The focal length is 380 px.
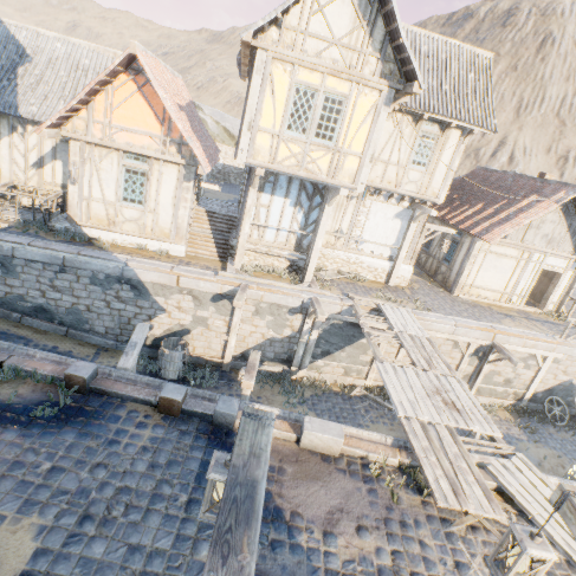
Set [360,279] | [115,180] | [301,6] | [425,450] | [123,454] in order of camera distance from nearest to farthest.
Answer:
[123,454] → [425,450] → [301,6] → [115,180] → [360,279]

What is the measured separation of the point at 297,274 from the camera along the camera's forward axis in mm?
15274

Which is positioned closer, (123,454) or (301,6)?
(123,454)

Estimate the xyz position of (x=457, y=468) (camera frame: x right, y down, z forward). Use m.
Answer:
(3.10, 3.31, 7.01)

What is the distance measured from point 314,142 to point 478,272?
11045mm

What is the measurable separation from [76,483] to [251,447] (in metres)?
4.03

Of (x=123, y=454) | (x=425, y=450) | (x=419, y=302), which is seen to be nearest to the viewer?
(x=123, y=454)

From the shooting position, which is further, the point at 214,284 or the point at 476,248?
the point at 476,248

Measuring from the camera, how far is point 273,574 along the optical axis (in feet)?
15.9

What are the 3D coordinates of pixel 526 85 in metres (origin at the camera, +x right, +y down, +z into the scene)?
(40.01, -34.02, 63.63)

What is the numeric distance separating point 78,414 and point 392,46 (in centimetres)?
1165

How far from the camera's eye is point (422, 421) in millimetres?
8061

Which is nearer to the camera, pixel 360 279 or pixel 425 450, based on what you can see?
pixel 425 450

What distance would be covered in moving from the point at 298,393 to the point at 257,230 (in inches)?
246

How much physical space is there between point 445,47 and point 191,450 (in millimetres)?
17043

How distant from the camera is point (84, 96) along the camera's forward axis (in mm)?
10887

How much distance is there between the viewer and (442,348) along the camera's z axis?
49.1ft

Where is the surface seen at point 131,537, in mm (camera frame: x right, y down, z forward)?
(-1985, 3158, 4807)

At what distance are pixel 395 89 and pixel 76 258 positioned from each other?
1092 centimetres

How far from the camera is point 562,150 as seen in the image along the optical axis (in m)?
56.0

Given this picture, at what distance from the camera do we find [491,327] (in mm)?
15040

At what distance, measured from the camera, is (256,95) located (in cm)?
1065

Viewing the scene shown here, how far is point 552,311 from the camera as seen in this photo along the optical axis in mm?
19123
